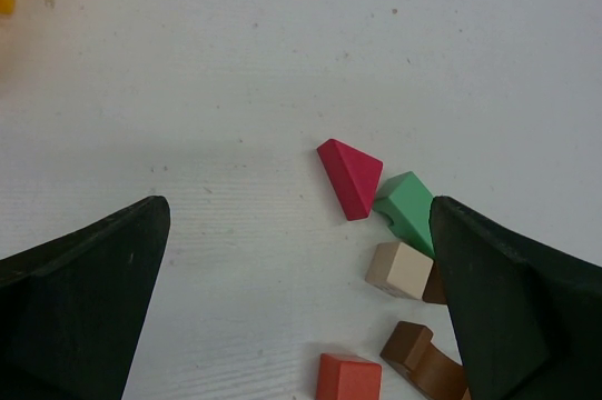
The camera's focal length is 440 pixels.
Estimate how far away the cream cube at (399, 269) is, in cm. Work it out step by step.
Physical span ≈ 4.0 cm
Opposite edges: (373, 259), (428, 281)
Apparent span = √((428 - 373)² + (281 - 259)²) = 59 px
Depth = focal length · physical span / apparent span = 440 · 4.0 / 59 = 29.8 cm
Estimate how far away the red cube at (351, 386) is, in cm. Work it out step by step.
Physical span ≈ 4.0 cm
Opposite edges: (317, 383), (380, 389)
Apparent span = √((380 - 317)² + (389 - 383)²) = 63 px
Depth = focal length · physical span / apparent span = 440 · 4.0 / 63 = 27.9 cm
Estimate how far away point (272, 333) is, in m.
0.278
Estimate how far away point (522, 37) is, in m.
0.439
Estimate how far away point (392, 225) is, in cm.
32.4
